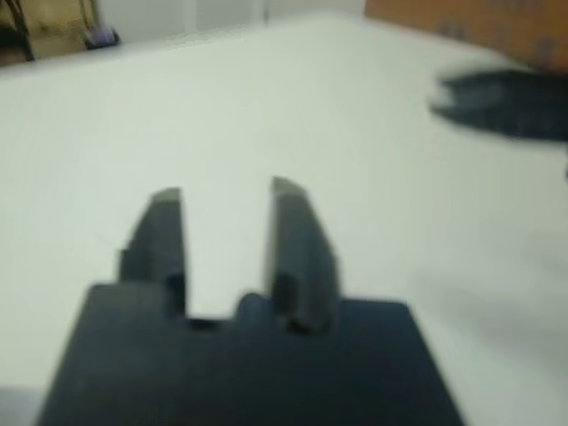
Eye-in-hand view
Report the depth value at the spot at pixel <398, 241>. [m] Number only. 0.278
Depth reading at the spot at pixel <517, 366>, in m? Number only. 0.211
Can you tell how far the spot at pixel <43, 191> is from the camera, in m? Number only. 0.278
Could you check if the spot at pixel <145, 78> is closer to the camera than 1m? Yep
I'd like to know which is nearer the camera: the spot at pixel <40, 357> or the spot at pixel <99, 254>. spot at pixel <40, 357>
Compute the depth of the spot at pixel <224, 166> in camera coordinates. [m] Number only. 0.336
